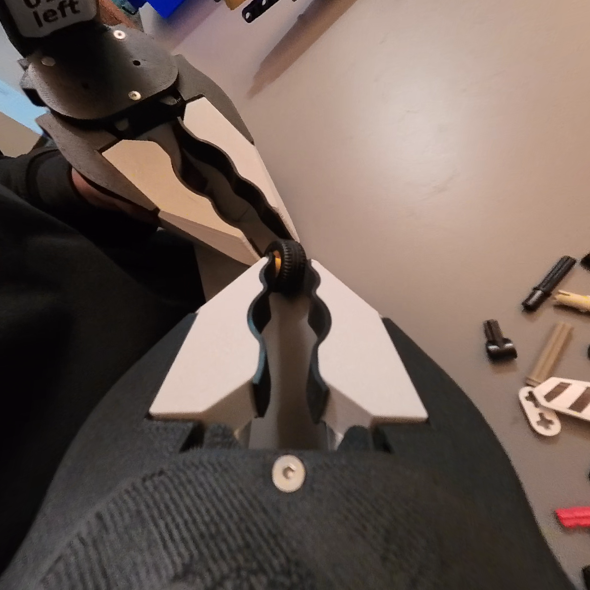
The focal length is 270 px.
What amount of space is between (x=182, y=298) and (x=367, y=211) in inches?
5.82

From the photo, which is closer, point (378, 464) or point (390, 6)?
point (378, 464)

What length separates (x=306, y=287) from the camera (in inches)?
5.11

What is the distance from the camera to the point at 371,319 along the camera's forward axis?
0.306 feet

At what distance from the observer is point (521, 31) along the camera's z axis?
132 mm

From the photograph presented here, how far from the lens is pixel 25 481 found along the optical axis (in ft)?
0.420

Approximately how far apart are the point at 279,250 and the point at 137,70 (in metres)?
0.124

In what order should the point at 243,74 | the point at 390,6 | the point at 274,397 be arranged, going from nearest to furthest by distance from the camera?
the point at 274,397 < the point at 390,6 < the point at 243,74

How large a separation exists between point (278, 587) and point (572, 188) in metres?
0.158

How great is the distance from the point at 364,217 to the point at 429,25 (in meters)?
0.125

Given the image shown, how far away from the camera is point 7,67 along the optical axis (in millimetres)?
2913

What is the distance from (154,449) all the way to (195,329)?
0.036m

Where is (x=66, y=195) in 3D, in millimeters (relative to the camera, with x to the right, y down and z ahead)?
(-172, -75, 198)

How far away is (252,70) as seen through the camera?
235 mm

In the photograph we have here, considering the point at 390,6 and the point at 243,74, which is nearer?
the point at 390,6

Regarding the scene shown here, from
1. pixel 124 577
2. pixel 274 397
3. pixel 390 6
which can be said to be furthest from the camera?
pixel 390 6

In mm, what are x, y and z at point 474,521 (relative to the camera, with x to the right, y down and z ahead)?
(29, 36, 46)

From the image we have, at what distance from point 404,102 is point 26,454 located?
10.58 inches

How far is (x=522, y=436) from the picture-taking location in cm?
10.2

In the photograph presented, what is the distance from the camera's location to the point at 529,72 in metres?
0.127

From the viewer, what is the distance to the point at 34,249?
0.561 ft

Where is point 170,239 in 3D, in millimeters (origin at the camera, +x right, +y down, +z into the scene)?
(-112, -51, 240)

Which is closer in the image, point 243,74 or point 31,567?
point 31,567
